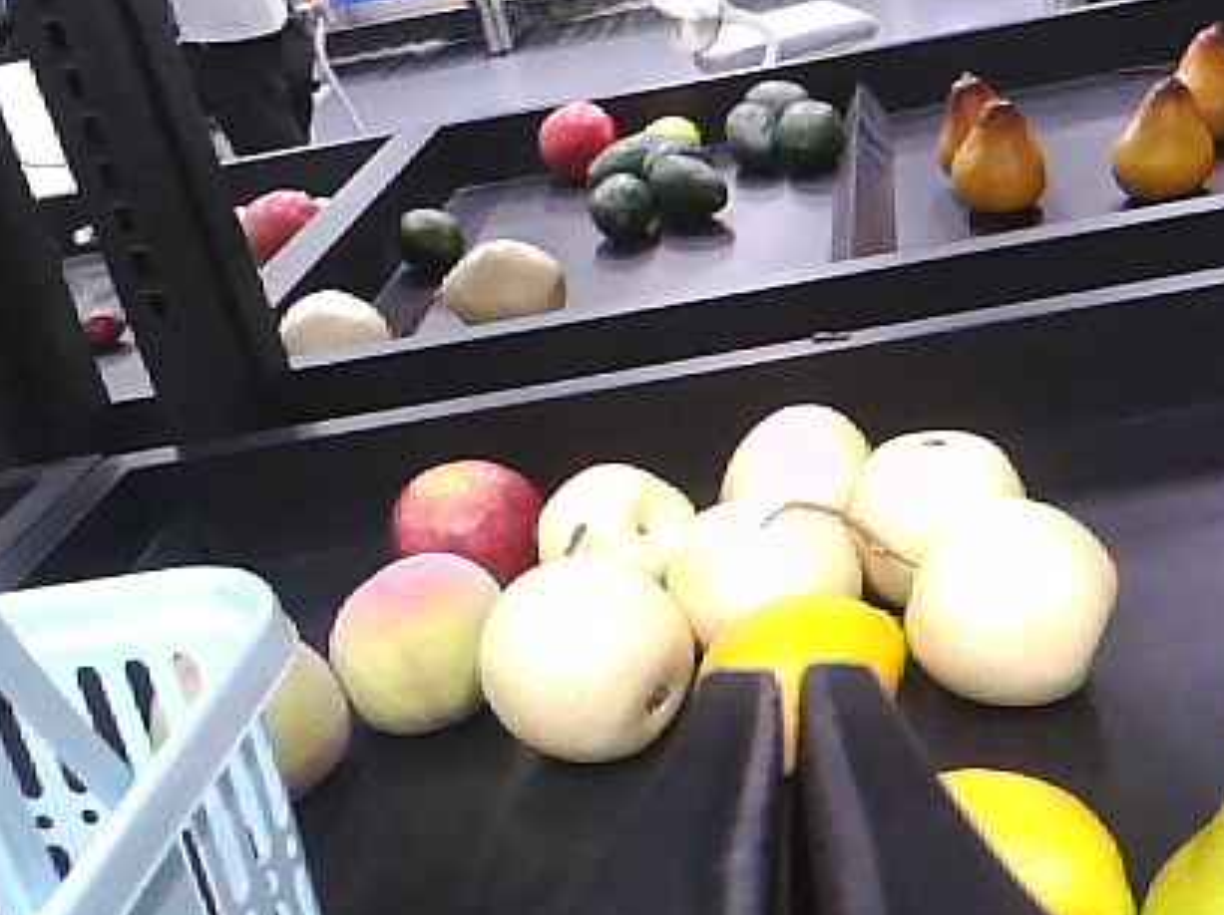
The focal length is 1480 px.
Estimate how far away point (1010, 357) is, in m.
0.80
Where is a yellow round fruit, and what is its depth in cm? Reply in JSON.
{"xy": [1045, 838], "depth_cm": 43.9}
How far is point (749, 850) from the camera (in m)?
0.09
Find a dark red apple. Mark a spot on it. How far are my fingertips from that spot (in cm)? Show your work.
Where the fingertips would meet: at (779, 777), depth ≈ 12.0 cm
Dark red apple: at (576, 130), depth ≈ 149.3 cm
Forward = object depth - fingertip depth = 149.3 - 12.0 = 137.3 cm
Right of the fingertips ≈ -20.3 cm
Down from the fingertips ≈ -31.1 cm
Total distance = √(forward² + right² + down²) = √(137.3² + (-20.3)² + (-31.1)²) = 142.2 cm
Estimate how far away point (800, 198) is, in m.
1.33
